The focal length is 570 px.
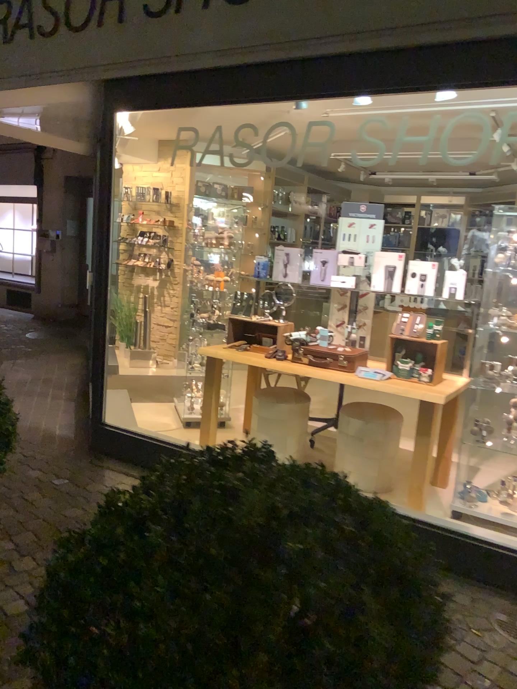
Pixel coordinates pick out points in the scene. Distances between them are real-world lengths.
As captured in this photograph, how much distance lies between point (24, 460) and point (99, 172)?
1.87 m

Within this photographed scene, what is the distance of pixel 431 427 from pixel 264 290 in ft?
4.80

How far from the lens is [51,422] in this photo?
4.37 m

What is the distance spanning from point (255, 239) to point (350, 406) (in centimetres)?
151

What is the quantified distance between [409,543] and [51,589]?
71 cm

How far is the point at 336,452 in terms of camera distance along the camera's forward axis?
3.67 meters

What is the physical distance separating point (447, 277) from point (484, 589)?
182 centimetres

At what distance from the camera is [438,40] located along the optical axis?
2.49 metres

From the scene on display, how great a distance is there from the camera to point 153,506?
3.69 feet

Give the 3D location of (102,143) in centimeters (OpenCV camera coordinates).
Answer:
(-98, -123, 363)

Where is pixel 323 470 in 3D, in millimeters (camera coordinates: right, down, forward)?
(159, 325, 1393)

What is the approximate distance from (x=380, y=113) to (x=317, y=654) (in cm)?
253

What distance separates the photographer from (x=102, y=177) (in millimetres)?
3658

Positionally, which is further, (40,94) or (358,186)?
(40,94)

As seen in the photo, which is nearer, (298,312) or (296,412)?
(296,412)

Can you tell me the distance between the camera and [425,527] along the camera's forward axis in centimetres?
276

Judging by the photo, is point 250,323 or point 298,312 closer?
point 250,323

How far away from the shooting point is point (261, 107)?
308 centimetres

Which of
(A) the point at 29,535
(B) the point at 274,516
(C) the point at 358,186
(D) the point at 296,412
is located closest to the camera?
(B) the point at 274,516

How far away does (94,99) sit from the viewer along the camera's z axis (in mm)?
3637

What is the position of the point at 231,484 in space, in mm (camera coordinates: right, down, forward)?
(-52, 295, 1150)

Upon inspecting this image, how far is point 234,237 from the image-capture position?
445 centimetres

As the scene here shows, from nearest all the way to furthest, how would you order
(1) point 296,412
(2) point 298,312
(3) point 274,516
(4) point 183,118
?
(3) point 274,516 < (4) point 183,118 < (1) point 296,412 < (2) point 298,312
